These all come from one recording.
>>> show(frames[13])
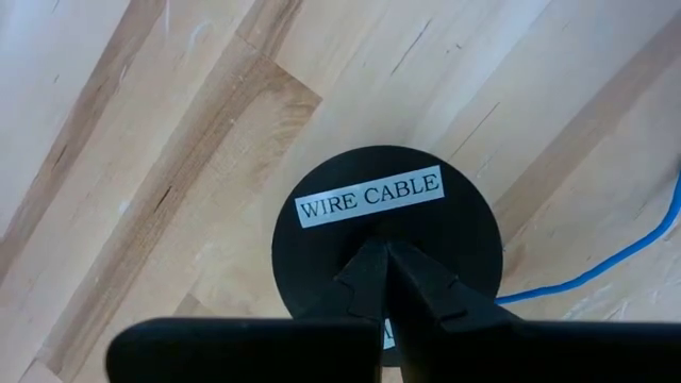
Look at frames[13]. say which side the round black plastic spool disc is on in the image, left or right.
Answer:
Right
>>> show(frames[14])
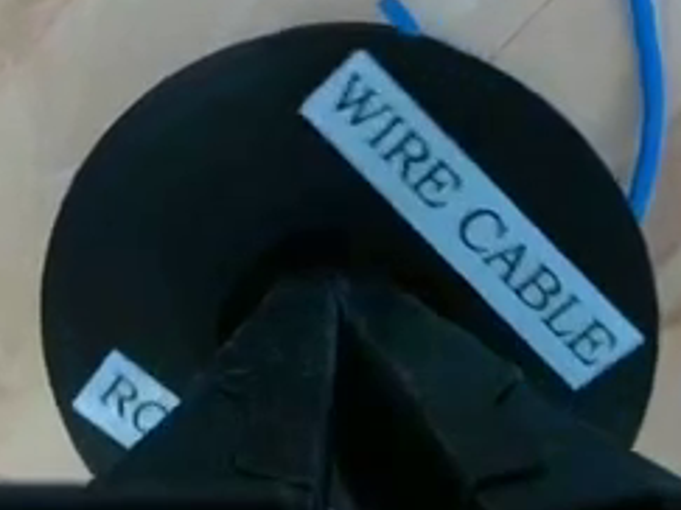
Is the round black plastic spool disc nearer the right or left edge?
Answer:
Left
